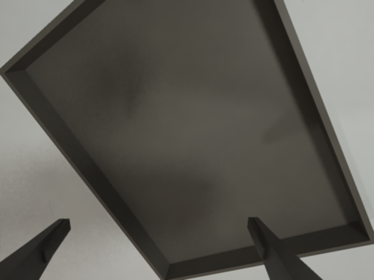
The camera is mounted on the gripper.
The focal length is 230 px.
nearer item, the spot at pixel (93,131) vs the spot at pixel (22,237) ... the spot at pixel (93,131)
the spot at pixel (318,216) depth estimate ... 19.2 cm
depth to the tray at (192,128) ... 18.3 cm
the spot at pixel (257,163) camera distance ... 18.4 cm
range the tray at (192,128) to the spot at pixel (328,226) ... 14.0 cm
